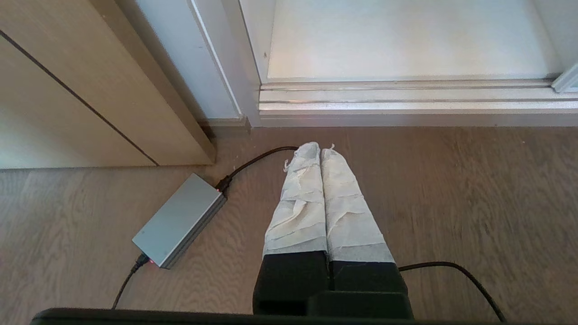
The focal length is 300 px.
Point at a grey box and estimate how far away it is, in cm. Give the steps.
Pixel: (163, 239)
Edges: (148, 256), (210, 185)
Apparent span = sqrt((210 - 148)^2 + (256 - 185)^2) = 94 px
Physical span: about 20.4 cm
Distance = focal length * physical span / apparent span = 300 * 20.4 / 94 = 65.1 cm
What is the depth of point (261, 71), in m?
0.790
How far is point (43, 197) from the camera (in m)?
0.806
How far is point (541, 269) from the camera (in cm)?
63.3
